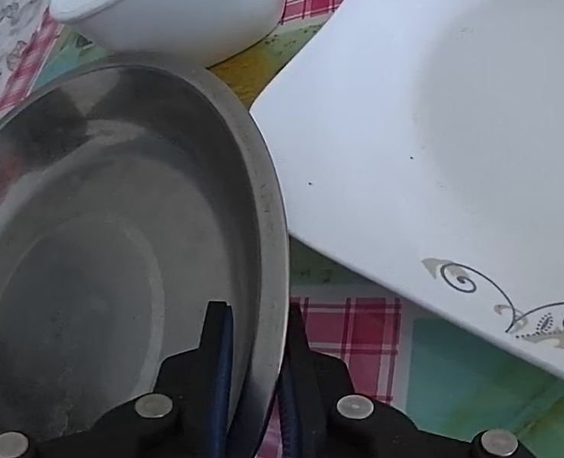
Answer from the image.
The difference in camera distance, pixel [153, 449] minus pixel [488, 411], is -1.3 inches.
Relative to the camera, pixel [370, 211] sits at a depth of 4.8 inches.
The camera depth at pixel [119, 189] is 7.4 inches.
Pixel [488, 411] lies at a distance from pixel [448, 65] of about 4.3 inches.
